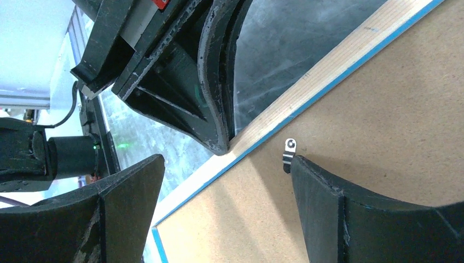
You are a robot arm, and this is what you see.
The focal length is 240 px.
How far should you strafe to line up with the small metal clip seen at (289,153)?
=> Maybe 1.6 inches to the right.
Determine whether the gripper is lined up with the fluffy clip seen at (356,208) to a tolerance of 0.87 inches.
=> I can't see the fluffy clip here.
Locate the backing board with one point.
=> (383,120)
